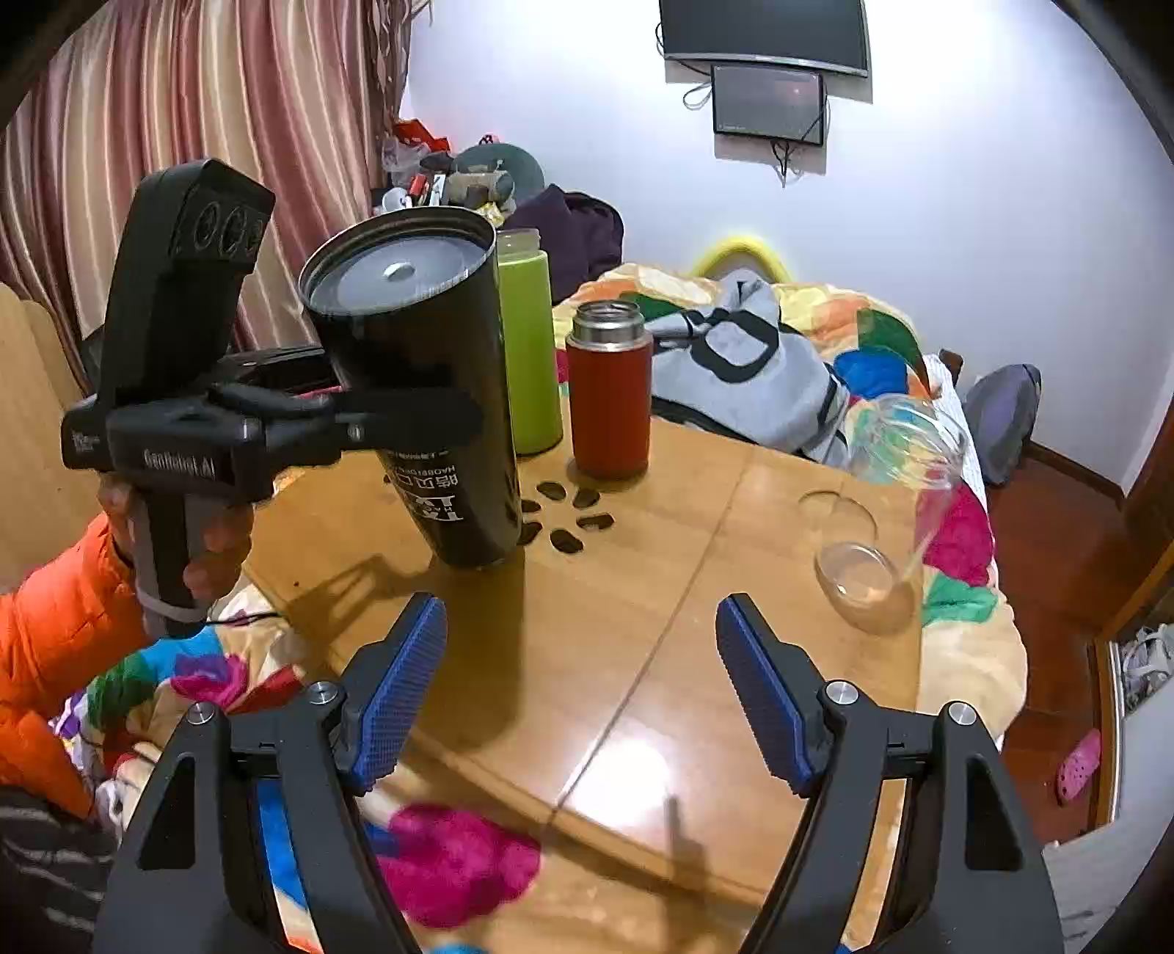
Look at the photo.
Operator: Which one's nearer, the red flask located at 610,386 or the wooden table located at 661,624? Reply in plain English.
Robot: Measured from the camera, the closer of the red flask located at 610,386 and the wooden table located at 661,624 is the wooden table.
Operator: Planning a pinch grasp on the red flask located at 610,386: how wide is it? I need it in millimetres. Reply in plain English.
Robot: The width across the red flask located at 610,386 works out to 58 millimetres.
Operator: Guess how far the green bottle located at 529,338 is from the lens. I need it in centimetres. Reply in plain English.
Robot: Along the camera's viewing axis, the green bottle located at 529,338 is 32.5 centimetres out.
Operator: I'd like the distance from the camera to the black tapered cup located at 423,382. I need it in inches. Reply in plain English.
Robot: The black tapered cup located at 423,382 appears at a camera distance of 5.3 inches.
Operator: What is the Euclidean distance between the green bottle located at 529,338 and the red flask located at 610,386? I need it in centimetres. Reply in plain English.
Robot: The 3D distance between the green bottle located at 529,338 and the red flask located at 610,386 comes to 7.6 centimetres.
